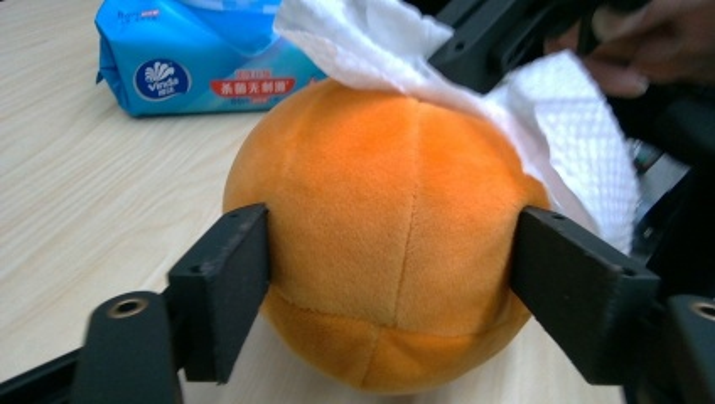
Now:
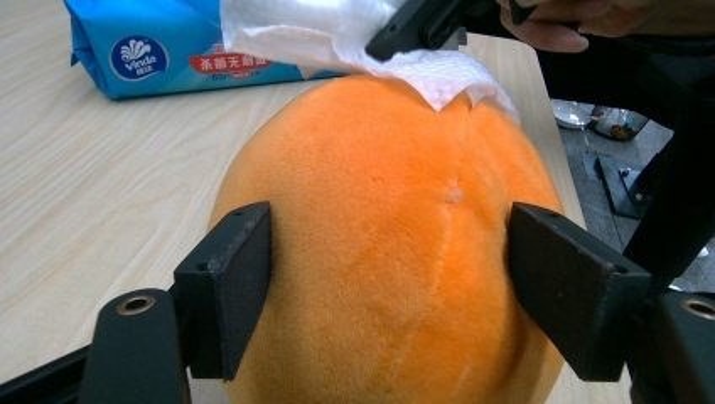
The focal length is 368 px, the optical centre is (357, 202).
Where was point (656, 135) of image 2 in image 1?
[667, 173]
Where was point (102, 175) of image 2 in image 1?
[116, 195]
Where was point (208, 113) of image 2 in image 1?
[224, 136]
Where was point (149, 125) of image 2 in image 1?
[166, 145]
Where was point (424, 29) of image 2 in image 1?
moved
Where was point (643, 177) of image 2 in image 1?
[654, 211]
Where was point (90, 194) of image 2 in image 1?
[103, 214]
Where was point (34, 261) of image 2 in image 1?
[44, 282]
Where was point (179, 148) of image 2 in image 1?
[194, 172]
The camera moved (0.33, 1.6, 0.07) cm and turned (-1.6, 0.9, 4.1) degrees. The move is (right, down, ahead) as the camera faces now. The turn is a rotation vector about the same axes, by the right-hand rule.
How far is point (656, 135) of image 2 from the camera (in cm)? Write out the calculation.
In image 1: (667, 173)
Lens distortion: small
With the camera's turn undone = (667, 173) rotated by (1.6, -0.9, -4.1) degrees = (655, 141)
Disparity in y = 141 - 135 = 6 px, too small to triangulate
Depth ≈ 145.9 cm
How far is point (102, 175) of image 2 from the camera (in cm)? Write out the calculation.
In image 1: (116, 195)
Lens distortion: small
With the camera's turn undone = (116, 195) rotated by (1.6, -0.9, -4.1) degrees = (107, 202)
Disparity in y = 202 - 175 = 27 px
Pixels from centre = 202 - 202 = 0 px
Depth = (focal length * move down - pixels from centre * move ahead) / disparity = (368 * 1.6 - 0 * 0.07) / 27 = (588.8 - 0) / 27 = 588.8 / 27 = 21.8 cm
